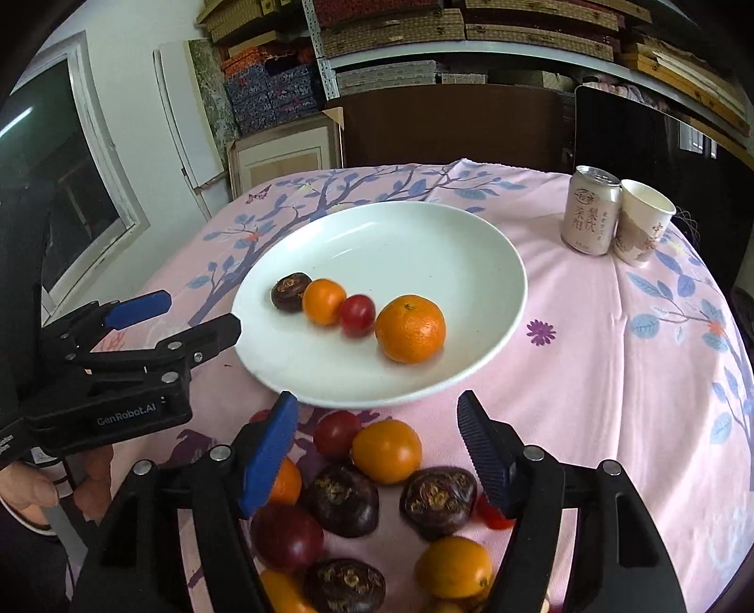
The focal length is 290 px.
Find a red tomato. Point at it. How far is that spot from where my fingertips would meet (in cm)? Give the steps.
Where the fingertips would meet: pixel (381, 401), depth ~ 12.9 cm
Red tomato: pixel (357, 311), depth ~ 21.5 cm
Forward = object depth - fingertip depth = 21.5 - 12.9 = 8.6 cm
Right of the fingertips ~ -1.7 cm
Down from the fingertips ~ -4.4 cm
Total distance = sqrt(forward**2 + right**2 + down**2) = sqrt(8.6**2 + (-1.7)**2 + (-4.4)**2) = 9.8 cm
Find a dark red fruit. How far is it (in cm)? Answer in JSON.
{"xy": [289, 539], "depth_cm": 10.2}
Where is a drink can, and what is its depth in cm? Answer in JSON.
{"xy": [593, 205], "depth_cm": 21.8}
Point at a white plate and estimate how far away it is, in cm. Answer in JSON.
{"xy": [386, 252], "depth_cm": 30.3}
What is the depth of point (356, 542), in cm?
13.2
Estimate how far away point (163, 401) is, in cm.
8.4
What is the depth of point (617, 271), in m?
0.232
